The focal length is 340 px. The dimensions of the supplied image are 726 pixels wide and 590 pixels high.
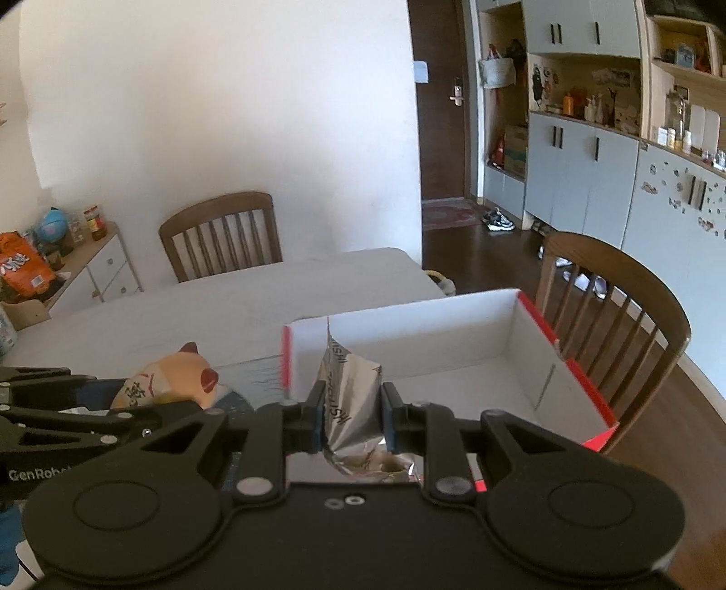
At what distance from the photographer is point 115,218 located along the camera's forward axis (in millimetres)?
1113

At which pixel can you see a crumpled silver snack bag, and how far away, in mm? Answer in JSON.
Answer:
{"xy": [350, 400], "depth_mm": 125}

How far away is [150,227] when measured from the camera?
1.179 meters

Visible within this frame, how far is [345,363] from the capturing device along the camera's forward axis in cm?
13.7

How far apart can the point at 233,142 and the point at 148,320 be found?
0.809 m

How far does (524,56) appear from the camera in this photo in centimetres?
195.3

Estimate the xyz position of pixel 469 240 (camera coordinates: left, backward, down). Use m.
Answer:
(-0.858, -2.411, -0.520)

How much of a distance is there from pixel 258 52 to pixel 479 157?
2.356 metres

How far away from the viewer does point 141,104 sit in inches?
35.21

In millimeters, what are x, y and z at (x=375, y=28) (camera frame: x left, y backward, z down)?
(-74, -925, -1035)

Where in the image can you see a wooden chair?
(617, 313)

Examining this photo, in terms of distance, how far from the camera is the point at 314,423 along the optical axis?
9.9cm

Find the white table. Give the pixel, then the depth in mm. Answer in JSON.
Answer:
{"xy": [227, 304], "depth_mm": 607}

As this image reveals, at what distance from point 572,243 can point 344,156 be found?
0.889m

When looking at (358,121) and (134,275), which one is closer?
(358,121)

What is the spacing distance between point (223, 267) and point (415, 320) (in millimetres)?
1101

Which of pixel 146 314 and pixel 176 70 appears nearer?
pixel 146 314

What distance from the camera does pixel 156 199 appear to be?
112.2cm

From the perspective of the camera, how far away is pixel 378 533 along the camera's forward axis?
0.046 m

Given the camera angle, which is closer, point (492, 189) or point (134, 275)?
point (134, 275)
